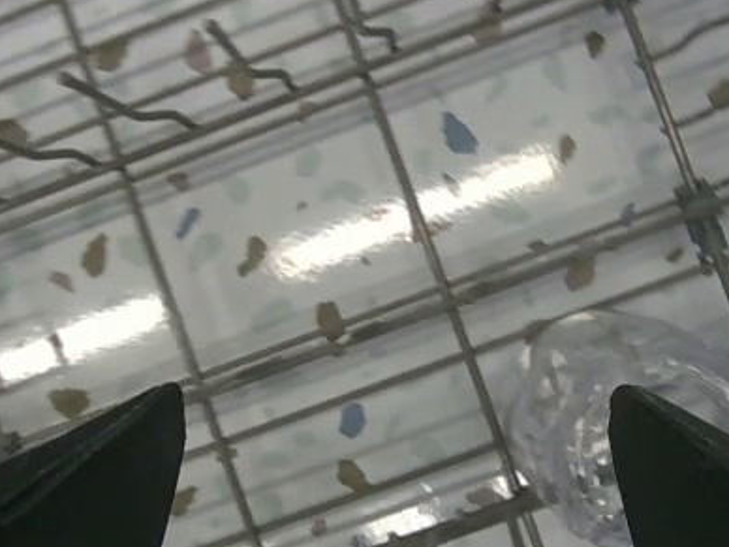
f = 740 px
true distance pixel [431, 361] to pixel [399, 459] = 47 mm.
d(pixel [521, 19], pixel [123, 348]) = 236 mm.
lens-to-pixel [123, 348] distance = 347 mm.
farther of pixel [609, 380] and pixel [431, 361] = Pixel [431, 361].
